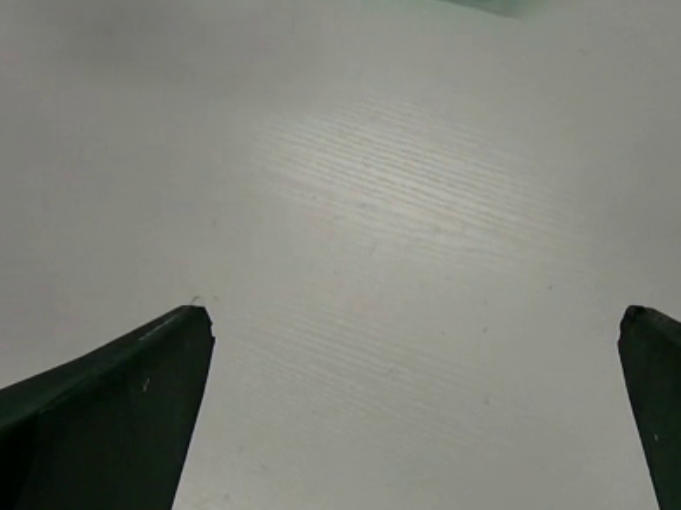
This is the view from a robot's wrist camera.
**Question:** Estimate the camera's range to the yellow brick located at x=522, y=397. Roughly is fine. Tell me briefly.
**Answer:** I can't tell, because I don't see any yellow brick.

